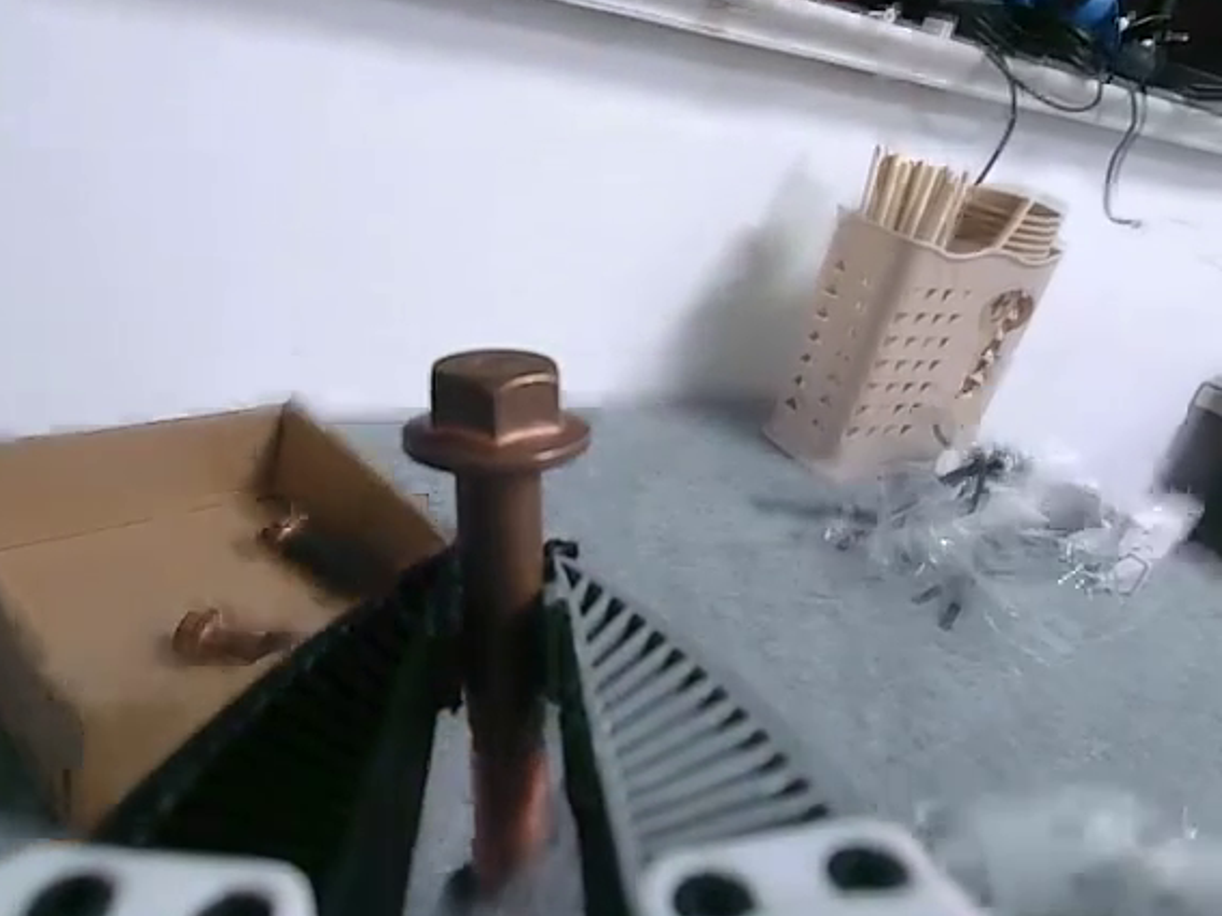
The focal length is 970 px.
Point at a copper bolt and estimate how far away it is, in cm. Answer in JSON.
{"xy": [203, 639], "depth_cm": 33.8}
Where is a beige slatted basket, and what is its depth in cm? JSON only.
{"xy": [917, 322], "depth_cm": 64.9}
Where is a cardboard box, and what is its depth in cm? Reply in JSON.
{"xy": [80, 544], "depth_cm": 39.7}
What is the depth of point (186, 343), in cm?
48.6
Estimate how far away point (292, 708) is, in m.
0.10
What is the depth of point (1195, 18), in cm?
105.0
